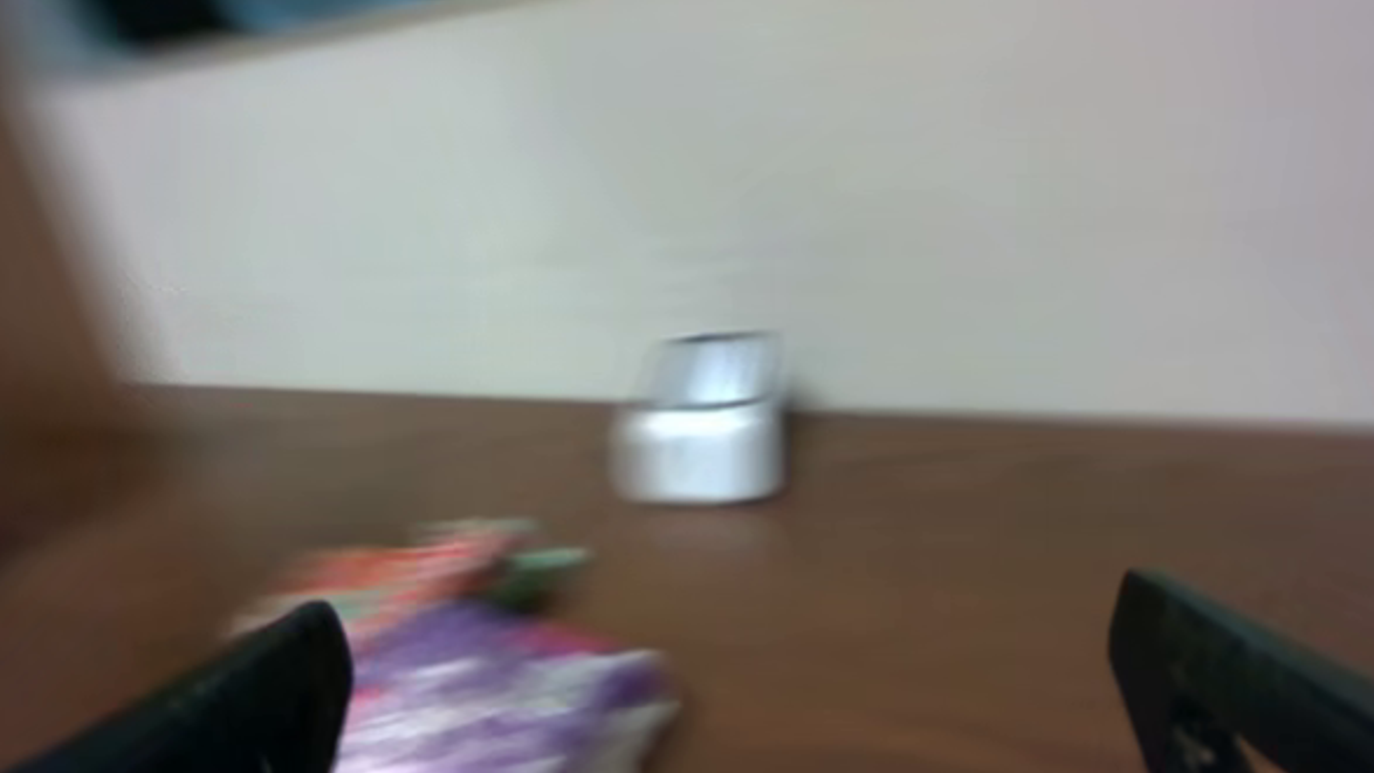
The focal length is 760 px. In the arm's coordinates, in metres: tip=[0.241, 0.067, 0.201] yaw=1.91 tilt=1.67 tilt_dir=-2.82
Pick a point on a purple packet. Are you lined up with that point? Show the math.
Purple packet: at (506, 715)
Spot straight below the gripper: below the picture
Gap right in the picture ≈ -0.098 m
Gap up in the picture ≈ 0.152 m
Picture right, in the arm's axes = (cos(yaw), sin(yaw)) = (cos(1.91), sin(1.91)) = (-0.333, 0.943)
Picture up, in the arm's axes = (-sin(yaw), cos(yaw)) = (-0.943, -0.333)
Move = gap right × picture right + gap up × picture up = -0.098 × (-0.333, 0.943) + 0.152 × (-0.943, -0.333) = (-0.111, -0.143) m
Target = tip + move = (0.241, 0.067) + (-0.111, -0.143) = (0.130, -0.076) m
Distance to move = √((-0.111)² + (-0.143)²) = 0.181 m
Lined up (within 0.02 m)? 0.181 ≥ 0.02, so no
